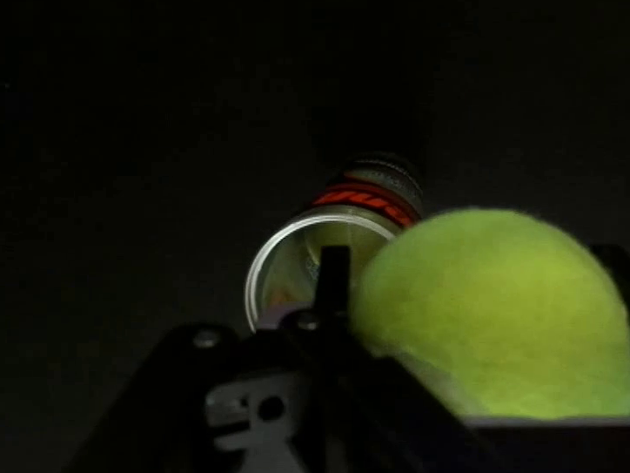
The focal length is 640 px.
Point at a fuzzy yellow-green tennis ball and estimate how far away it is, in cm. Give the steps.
Position in the image: (486, 297)
Opposite edges: (351, 308), (625, 317)
Size in pixels = √((625 - 351)² + (317 - 308)²) = 274 px
True size ≈ 5.8 cm
Distance from the camera = focal length × true size / size in pixels = 640 × 5.8 / 274 = 13.5 cm
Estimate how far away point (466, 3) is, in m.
0.433
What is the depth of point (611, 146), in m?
0.445
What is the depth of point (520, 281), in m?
0.134
